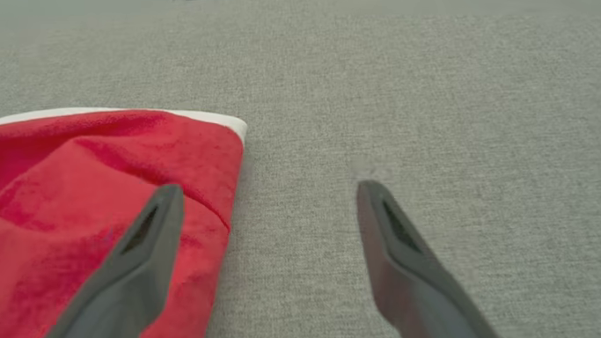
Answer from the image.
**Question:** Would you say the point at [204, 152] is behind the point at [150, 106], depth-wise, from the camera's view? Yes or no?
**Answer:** No

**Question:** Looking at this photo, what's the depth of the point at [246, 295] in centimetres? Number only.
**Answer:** 18.6

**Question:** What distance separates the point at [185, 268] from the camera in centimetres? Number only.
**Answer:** 15.8

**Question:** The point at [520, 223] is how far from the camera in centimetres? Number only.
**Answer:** 20.5

